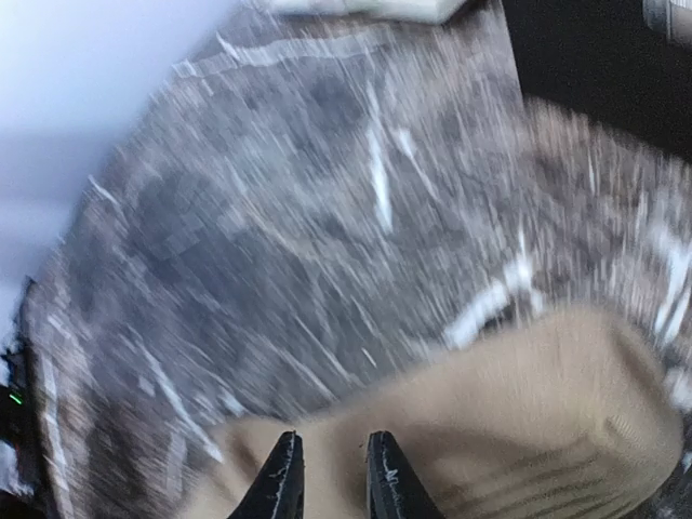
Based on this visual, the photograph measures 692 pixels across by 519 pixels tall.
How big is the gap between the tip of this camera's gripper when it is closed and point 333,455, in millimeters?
29

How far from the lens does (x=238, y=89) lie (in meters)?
0.253

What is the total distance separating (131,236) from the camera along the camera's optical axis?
0.827 ft

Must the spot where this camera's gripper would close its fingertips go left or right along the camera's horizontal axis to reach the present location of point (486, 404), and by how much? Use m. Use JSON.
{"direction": "right", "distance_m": 0.046}

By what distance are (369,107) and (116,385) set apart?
0.730 ft

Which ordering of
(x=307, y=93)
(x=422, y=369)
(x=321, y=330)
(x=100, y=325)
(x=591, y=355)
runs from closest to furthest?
1. (x=591, y=355)
2. (x=422, y=369)
3. (x=321, y=330)
4. (x=307, y=93)
5. (x=100, y=325)

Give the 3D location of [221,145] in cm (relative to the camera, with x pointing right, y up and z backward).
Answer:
(-7.6, 7.6, -23.1)

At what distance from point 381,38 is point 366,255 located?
0.142 metres

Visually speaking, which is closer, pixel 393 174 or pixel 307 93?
pixel 393 174

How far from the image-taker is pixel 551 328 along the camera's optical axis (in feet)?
0.331

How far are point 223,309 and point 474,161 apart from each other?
0.429 feet

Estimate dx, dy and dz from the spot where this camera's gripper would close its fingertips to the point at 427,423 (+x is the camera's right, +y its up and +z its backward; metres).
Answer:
(0.029, 0.000, -0.016)

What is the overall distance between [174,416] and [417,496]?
0.144 m

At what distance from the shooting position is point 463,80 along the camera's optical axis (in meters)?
0.153

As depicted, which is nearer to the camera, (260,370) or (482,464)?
(482,464)

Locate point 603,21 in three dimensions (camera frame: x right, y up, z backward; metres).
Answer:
(0.078, 0.070, -0.072)

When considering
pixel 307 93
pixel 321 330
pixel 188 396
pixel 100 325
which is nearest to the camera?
pixel 321 330

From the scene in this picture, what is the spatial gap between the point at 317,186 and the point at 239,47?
213 millimetres

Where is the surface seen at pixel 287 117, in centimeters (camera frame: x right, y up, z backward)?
(-2.9, 8.4, -20.6)

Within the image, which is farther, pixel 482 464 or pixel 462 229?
pixel 462 229

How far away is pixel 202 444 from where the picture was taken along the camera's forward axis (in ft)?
0.490

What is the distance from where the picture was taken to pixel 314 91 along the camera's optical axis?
203 mm

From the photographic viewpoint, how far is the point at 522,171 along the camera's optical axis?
0.407ft

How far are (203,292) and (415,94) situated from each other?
146mm

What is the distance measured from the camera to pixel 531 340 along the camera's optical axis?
0.103 meters

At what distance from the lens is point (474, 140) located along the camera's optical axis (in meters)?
0.139

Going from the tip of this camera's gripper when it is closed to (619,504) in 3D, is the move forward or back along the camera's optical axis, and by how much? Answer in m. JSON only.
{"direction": "back", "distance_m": 0.024}
